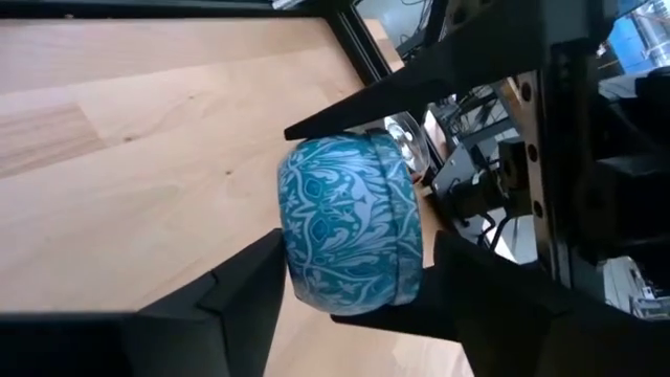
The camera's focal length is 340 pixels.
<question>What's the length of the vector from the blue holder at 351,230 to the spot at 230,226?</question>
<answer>They're about 189 millimetres apart.</answer>
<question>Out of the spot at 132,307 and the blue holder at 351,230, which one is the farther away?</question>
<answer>It would be the spot at 132,307.</answer>
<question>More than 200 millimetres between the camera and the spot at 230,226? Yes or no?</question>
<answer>yes</answer>
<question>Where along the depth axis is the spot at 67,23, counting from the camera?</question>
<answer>Roughly 232 millimetres.</answer>
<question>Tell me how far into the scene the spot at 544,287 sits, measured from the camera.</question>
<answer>About 69 millimetres.</answer>
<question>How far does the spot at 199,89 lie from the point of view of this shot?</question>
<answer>The camera is 290 millimetres from the spot at 199,89.</answer>
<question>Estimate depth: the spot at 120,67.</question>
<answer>Somewhere near 247 millimetres.</answer>
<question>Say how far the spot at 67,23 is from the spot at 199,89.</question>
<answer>About 94 millimetres.</answer>
